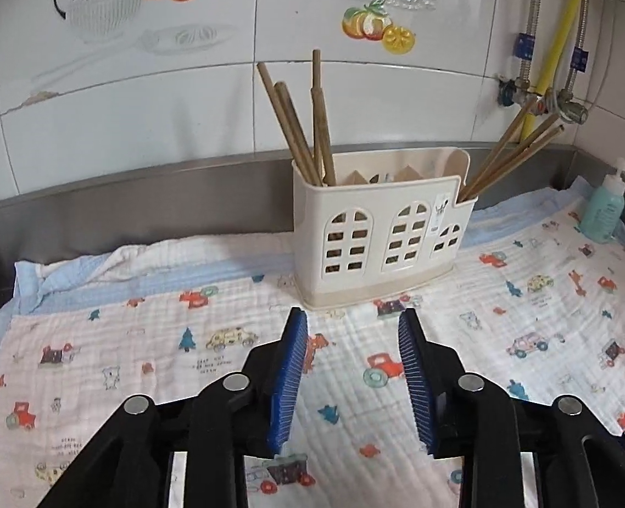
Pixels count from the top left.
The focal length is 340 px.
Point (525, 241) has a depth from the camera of 44.9cm.
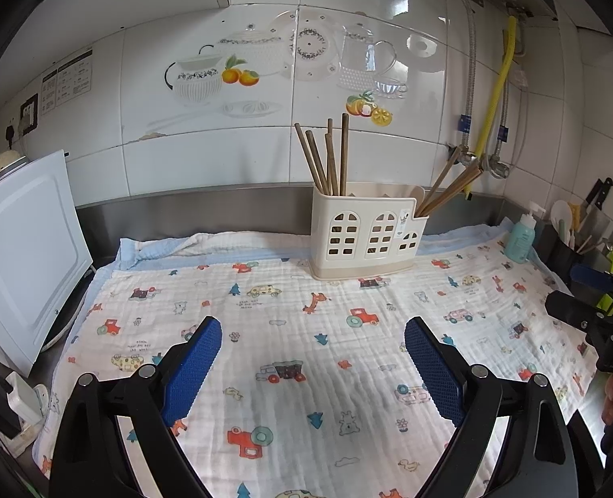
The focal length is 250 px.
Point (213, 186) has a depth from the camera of 42.8cm.
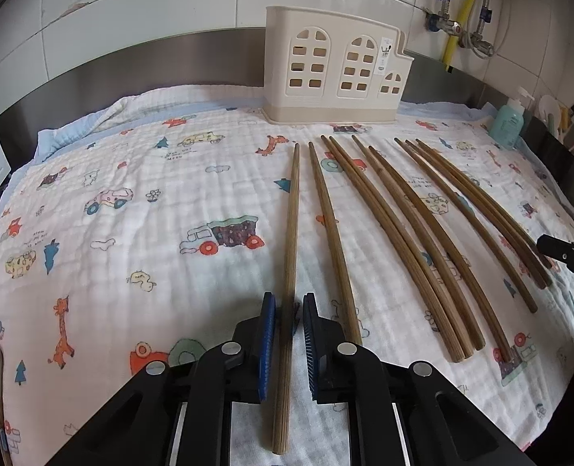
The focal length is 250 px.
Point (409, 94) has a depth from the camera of 41.3cm.
